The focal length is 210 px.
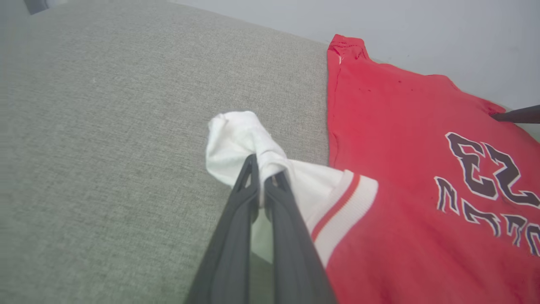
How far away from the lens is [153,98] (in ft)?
0.572

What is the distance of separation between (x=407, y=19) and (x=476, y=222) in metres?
0.486

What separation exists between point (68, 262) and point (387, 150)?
23.8 centimetres

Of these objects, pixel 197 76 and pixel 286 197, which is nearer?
pixel 286 197

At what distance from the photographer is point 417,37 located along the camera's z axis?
0.482 meters

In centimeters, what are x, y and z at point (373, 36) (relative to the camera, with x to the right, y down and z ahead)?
(25.7, -26.6, 49.5)

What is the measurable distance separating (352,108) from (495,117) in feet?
0.862

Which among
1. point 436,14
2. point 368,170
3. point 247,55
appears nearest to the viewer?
point 368,170

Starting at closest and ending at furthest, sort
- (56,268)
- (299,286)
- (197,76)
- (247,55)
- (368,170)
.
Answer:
(299,286) → (56,268) → (368,170) → (197,76) → (247,55)

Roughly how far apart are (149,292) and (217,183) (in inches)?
2.67

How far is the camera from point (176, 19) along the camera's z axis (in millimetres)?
283

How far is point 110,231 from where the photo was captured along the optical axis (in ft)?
0.371

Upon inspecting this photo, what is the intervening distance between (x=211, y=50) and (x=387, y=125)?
0.211 metres

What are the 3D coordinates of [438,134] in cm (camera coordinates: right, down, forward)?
(18.9, -1.2, 22.3)

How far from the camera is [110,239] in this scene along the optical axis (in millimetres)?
111

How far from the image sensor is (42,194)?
0.117m

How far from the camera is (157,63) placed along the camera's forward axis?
0.675ft

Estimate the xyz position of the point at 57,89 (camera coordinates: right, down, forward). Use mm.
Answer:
(-175, -46, 163)

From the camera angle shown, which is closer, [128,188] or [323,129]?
[128,188]

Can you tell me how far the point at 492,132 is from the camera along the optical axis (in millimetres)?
255

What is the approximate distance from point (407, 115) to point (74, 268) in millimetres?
310

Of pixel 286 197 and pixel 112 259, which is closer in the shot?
pixel 286 197

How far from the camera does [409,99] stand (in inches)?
10.25
